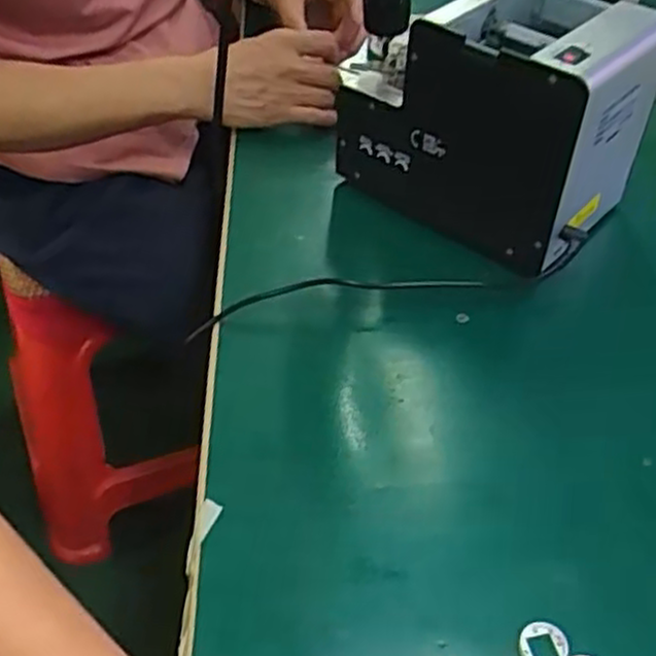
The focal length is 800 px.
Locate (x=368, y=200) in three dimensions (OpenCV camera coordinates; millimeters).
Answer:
(31, -97, 614)

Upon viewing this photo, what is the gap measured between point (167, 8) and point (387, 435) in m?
0.544

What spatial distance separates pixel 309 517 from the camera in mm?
417

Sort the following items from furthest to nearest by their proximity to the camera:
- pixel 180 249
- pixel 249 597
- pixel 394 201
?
1. pixel 180 249
2. pixel 394 201
3. pixel 249 597

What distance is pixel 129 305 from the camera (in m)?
0.832

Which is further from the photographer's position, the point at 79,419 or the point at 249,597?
the point at 79,419

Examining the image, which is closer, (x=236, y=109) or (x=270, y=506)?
(x=270, y=506)

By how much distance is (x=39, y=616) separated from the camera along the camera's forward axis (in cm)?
31.3

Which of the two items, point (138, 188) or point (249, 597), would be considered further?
point (138, 188)

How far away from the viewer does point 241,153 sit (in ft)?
2.255

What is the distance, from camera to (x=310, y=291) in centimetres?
52.4

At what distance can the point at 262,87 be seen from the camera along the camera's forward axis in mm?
657

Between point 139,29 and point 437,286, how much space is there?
445 mm

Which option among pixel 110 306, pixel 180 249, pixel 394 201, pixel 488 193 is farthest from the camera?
pixel 110 306

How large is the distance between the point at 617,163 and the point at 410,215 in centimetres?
14.8

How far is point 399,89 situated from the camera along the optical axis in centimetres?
57.1

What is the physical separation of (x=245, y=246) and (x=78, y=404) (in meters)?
0.468

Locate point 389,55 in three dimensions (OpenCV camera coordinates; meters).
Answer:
(0.045, -0.200, 0.594)

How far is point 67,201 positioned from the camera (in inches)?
30.38

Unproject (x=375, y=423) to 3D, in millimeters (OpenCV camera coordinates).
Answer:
(27, 55, 461)

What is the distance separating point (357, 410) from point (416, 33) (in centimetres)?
24.4

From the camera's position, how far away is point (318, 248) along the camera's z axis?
0.592 m

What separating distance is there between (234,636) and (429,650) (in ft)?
0.300
